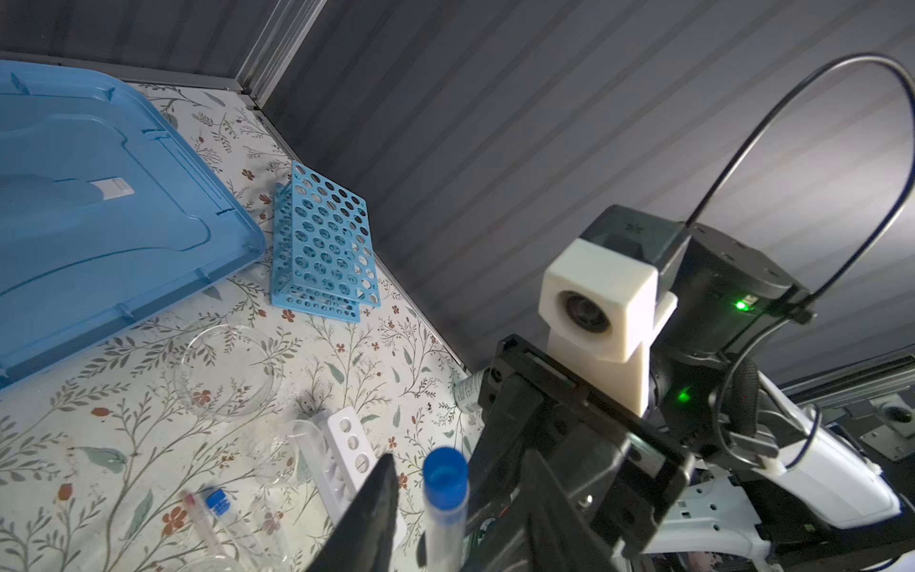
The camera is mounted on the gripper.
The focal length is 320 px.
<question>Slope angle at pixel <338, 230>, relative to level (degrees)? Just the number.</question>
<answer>1</answer>
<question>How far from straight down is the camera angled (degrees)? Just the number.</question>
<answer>63</answer>
